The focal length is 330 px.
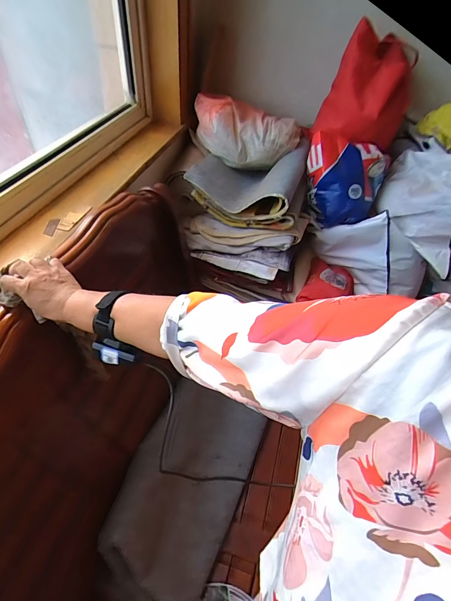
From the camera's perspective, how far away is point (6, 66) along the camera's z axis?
4.047ft

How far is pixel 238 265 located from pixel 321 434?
0.76 meters

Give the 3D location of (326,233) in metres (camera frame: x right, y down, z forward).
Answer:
(0.313, -0.209, 1.036)

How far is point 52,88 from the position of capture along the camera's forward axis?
126.8cm

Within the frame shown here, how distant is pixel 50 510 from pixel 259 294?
2.423ft

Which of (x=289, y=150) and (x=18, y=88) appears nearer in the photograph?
(x=289, y=150)

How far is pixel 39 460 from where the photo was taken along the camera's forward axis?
0.60m

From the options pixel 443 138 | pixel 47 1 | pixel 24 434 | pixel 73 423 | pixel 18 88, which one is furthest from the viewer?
pixel 18 88

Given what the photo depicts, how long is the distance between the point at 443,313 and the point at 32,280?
1.633 feet

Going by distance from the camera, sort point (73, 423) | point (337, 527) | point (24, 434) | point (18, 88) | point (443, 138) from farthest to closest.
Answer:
1. point (18, 88)
2. point (443, 138)
3. point (73, 423)
4. point (24, 434)
5. point (337, 527)

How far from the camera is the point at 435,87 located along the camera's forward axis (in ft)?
3.13

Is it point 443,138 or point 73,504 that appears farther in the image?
point 443,138

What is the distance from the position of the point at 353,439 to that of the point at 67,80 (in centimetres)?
149.2

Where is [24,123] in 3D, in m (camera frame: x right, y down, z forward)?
(-0.845, -0.742, 1.402)

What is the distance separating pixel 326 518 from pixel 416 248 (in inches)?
33.96

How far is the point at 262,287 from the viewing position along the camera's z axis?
102.2 centimetres

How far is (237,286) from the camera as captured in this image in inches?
41.58

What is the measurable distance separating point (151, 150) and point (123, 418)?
2.433ft

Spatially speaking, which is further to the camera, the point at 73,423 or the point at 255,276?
the point at 255,276

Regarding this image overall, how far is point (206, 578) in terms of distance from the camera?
2.392 feet

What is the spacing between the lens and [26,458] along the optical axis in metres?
0.57

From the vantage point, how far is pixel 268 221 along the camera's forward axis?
0.98 meters

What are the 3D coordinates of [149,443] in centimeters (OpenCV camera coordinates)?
(-18.4, 34.6, 80.4)
